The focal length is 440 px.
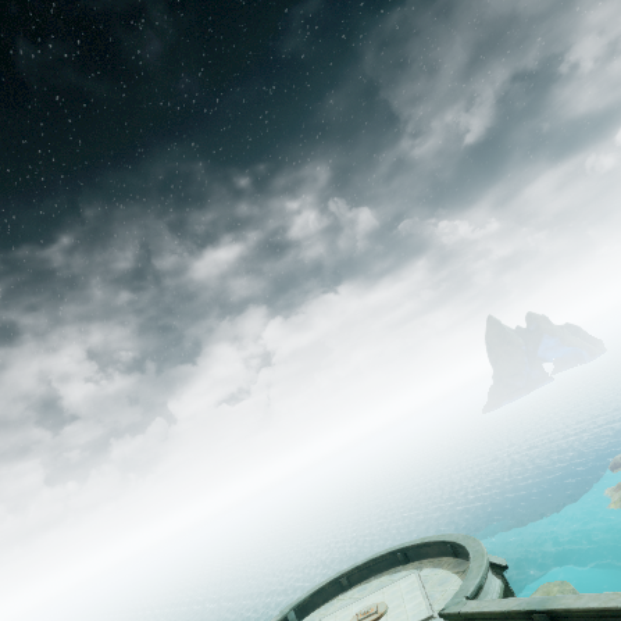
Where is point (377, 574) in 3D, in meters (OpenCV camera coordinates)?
(3.75, 15.33, 25.14)

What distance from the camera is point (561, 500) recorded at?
73.1 metres

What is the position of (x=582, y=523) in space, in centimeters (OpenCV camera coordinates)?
(2768, 2204, 4606)

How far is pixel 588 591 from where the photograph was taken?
116 feet

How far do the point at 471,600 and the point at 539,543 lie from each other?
42.4 metres

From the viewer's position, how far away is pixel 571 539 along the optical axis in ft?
150

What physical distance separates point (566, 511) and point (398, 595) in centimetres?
3894

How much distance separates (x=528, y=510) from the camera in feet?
254

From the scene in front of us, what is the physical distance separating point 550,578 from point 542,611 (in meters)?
32.1

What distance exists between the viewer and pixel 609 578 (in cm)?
3535

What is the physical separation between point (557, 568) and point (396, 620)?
2920 centimetres

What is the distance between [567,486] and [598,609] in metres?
79.5

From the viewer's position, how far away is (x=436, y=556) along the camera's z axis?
23.4m

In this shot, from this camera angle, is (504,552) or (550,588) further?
(504,552)

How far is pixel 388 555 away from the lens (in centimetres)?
2506

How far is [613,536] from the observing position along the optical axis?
42.5 meters

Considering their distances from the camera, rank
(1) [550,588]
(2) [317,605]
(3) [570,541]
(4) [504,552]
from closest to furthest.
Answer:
(2) [317,605] < (1) [550,588] < (3) [570,541] < (4) [504,552]

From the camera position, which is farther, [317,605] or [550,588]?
[550,588]

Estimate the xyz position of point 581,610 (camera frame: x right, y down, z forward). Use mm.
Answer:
(7293, 8204, 12088)

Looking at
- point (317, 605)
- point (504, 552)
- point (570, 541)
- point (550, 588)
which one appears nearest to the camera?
point (317, 605)

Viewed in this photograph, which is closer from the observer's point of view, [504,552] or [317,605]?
[317,605]

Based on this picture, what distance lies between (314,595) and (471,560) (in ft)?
35.1

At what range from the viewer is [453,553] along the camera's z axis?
72.3ft
